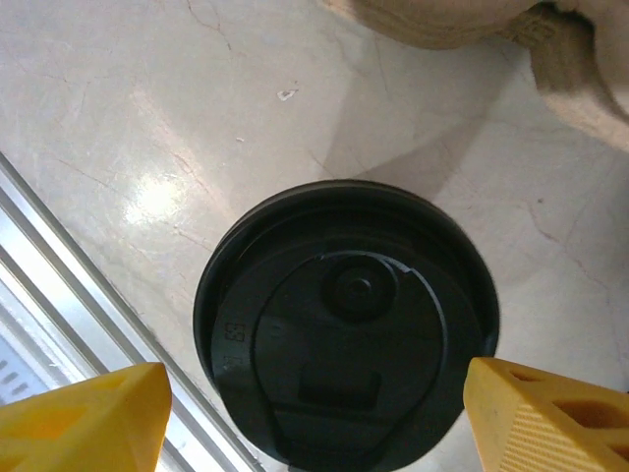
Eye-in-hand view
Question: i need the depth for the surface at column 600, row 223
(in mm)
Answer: 201 mm

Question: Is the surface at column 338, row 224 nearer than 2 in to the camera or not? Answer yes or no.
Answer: no

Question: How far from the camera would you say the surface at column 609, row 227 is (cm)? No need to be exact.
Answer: 20 cm

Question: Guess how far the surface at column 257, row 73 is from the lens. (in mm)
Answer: 205 mm

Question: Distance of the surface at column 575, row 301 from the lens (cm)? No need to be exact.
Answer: 21 cm

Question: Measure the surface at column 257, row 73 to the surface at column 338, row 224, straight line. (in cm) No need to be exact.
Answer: 14 cm

